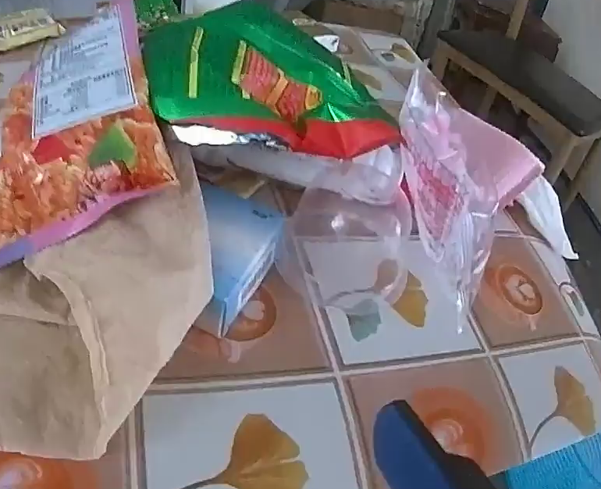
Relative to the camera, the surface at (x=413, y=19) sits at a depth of 1653 millimeters.
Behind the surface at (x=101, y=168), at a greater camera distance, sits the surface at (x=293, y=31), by 102 millimeters.
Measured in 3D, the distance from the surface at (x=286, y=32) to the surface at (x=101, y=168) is 164 millimeters.
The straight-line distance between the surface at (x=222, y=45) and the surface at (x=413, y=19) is 1662 millimeters.
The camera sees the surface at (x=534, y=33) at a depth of 1280 millimeters.
